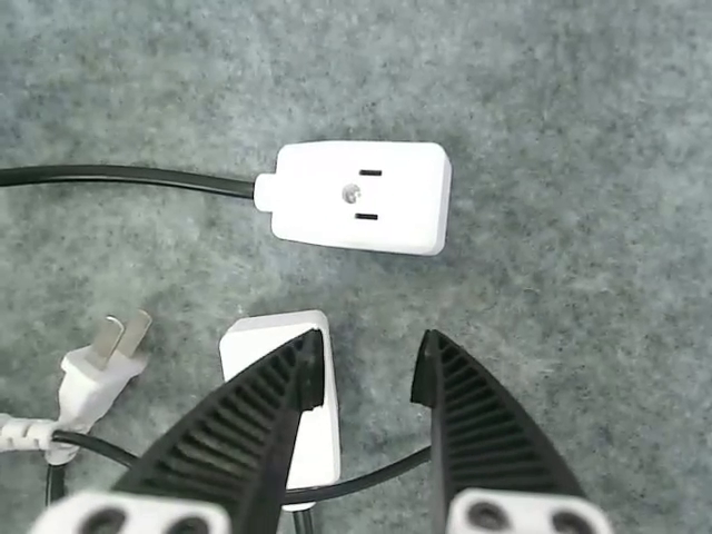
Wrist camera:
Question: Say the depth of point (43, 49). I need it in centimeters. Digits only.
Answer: 16.8

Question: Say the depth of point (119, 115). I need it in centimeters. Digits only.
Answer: 16.9

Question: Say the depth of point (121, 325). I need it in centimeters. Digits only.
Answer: 16.5

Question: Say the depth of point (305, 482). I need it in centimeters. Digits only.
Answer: 15.0

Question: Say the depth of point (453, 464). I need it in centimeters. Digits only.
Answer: 8.6

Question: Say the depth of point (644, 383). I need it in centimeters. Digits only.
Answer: 16.9

